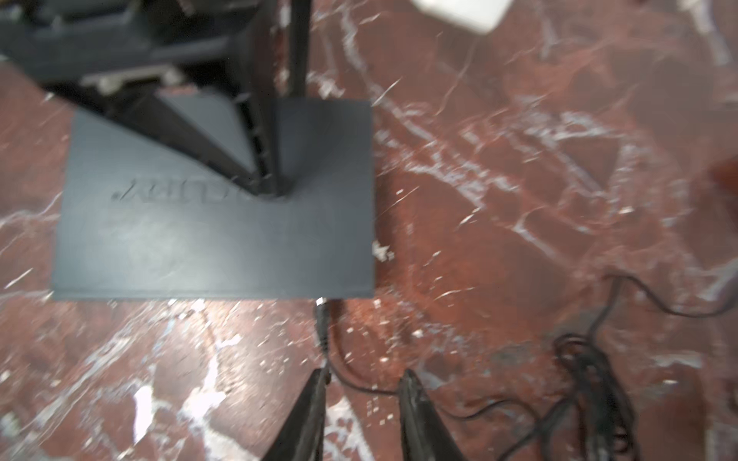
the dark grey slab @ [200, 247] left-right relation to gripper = left
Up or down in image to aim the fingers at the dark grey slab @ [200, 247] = up
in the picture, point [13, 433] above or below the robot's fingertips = below
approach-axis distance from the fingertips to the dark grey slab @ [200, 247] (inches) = 2
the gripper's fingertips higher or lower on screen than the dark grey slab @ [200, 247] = lower
